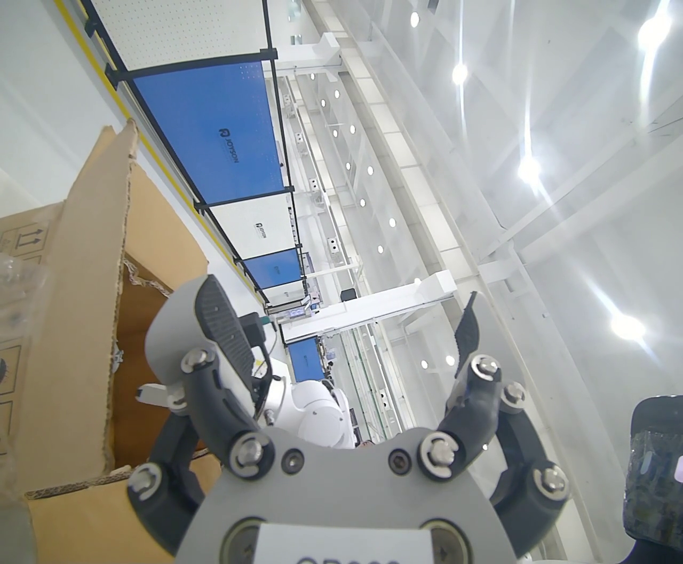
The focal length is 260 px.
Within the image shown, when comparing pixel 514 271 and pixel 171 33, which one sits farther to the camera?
pixel 514 271

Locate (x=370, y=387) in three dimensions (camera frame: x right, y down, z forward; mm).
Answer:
(867, 4019, 9704)

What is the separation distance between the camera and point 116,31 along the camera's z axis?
1.401m

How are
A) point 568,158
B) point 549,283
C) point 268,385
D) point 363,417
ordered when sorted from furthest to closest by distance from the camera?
point 363,417, point 549,283, point 568,158, point 268,385

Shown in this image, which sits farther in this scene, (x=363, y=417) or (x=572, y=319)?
(x=363, y=417)

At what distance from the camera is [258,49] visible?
1.757 metres

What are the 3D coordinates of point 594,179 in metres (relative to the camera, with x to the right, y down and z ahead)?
(5.730, -2.394, 5.534)

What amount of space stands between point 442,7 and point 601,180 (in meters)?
7.064

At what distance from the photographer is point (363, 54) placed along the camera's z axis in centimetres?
1006.7

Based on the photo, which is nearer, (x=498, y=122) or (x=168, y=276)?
(x=168, y=276)

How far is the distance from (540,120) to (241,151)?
7.652 meters

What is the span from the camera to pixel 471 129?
8099 mm

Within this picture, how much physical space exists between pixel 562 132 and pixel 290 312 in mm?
8345

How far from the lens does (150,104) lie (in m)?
1.855

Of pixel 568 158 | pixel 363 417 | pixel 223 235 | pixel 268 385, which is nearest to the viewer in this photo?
pixel 268 385

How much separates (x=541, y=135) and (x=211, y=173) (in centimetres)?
795.5

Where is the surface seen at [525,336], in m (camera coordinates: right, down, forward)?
(5.933, 1.810, 8.380)

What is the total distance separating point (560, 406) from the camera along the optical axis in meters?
7.702

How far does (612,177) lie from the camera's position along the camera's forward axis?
5.168 m

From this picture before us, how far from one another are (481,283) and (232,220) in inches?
329.43

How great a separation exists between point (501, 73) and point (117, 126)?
901.7cm

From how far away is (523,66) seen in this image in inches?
238.71

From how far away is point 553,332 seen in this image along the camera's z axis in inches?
301.00
